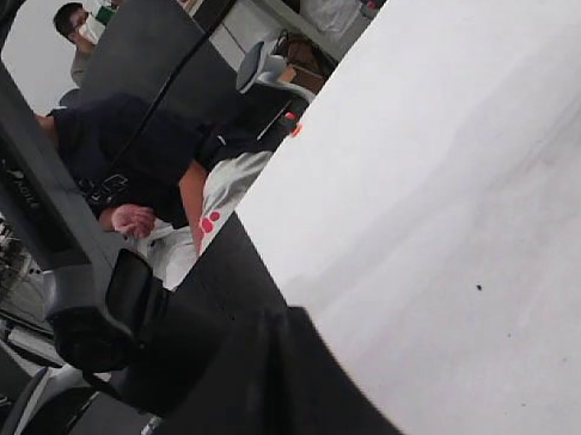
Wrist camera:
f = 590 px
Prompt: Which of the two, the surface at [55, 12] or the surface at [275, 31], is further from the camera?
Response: The surface at [55, 12]

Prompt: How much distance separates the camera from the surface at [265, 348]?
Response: Approx. 0.3 feet

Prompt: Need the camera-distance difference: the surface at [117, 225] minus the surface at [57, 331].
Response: Approx. 3.1 feet

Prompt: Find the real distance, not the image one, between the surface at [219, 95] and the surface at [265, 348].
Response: Approx. 5.0 feet

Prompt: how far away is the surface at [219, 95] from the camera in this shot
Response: Approx. 5.2 feet

